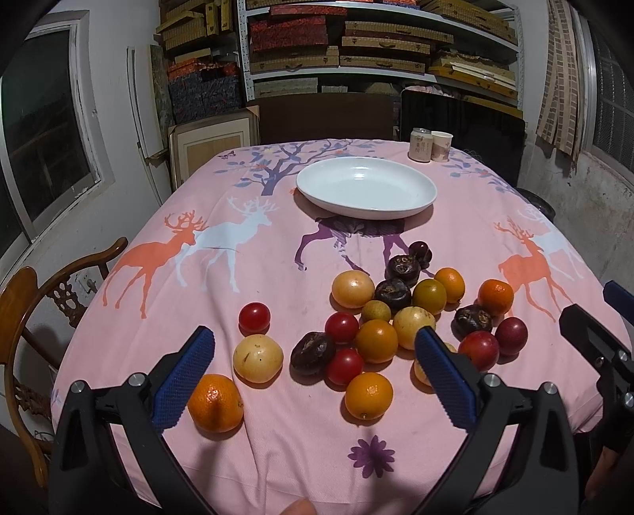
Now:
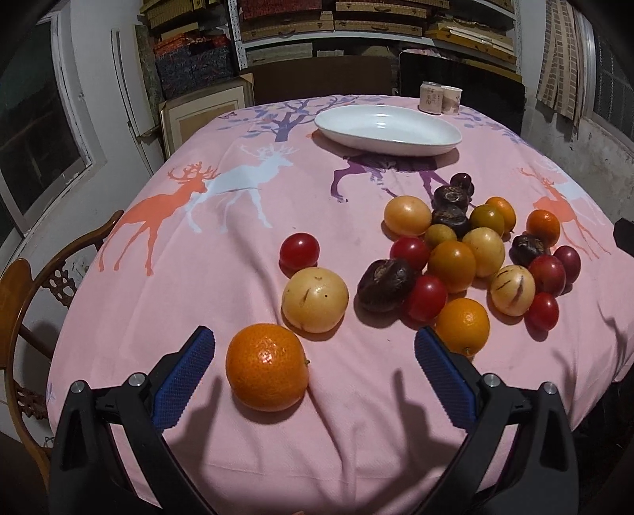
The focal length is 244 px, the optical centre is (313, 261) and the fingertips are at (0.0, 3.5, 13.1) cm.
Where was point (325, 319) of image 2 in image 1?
[259, 375]
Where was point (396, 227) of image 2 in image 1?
[339, 300]
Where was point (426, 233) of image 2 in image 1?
[363, 307]
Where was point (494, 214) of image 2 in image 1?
[436, 290]
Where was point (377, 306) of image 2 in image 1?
[301, 370]
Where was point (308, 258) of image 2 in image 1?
[259, 324]
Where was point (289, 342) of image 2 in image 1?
[227, 390]
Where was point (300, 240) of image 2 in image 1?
[255, 309]
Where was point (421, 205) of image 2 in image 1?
[365, 280]
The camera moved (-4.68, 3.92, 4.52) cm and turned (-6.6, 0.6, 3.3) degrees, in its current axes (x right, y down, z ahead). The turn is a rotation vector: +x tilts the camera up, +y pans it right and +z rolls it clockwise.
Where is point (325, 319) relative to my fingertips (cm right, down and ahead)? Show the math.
In image 1: (259, 375)
Lens distortion: too large to triangulate
Depth ≈ 13.9 cm
Right of the camera = (x − centre x) × depth ÷ focal length = (325 − 313) × 13.9 ÷ 244 = 0.7 cm
Down from the camera = (y − centre y) × depth ÷ focal length = (319 − 261) × 13.9 ÷ 244 = 3.3 cm
Offset = (right, down, depth) − fingertips = (0.7, 3.3, 13.9) − (0.0, 3.5, 13.1) = (0.7, -0.2, 0.8) cm
Between the fingers? maybe
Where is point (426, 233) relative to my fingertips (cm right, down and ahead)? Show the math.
In image 1: (363, 307)
Lens distortion: too large to triangulate
Depth ≈ 18.6 cm
Right of the camera ≈ 9.4 cm
Down from the camera ≈ -2.2 cm
Offset = (right, down, depth) − fingertips = (9.4, -2.2, 18.6) − (0.0, 3.5, 13.1) = (9.4, -5.7, 5.5) cm
Between the fingers? no
